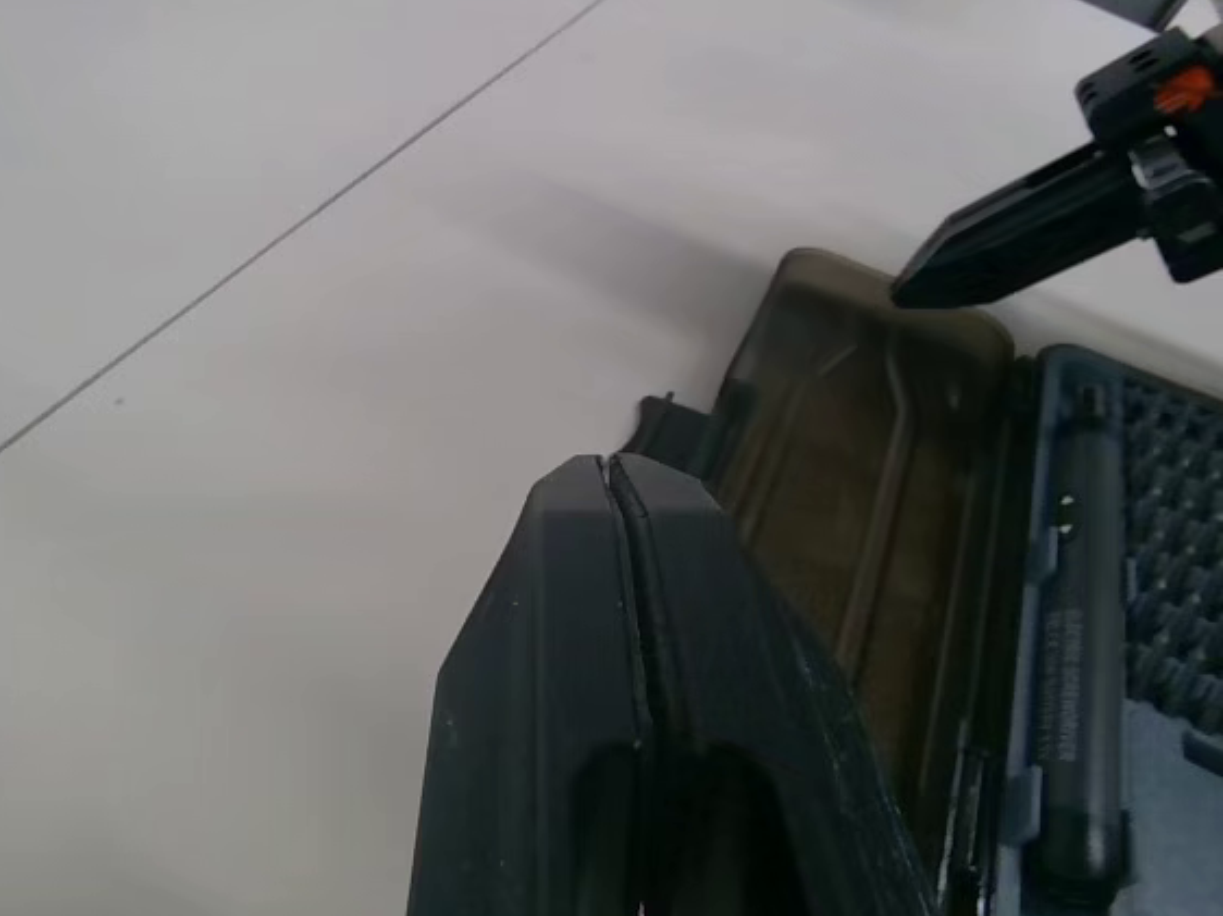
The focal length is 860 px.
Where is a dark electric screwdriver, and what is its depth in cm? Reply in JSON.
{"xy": [1076, 853], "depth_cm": 16.3}
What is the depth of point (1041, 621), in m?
0.202
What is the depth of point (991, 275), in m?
0.255
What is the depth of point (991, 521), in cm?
23.2
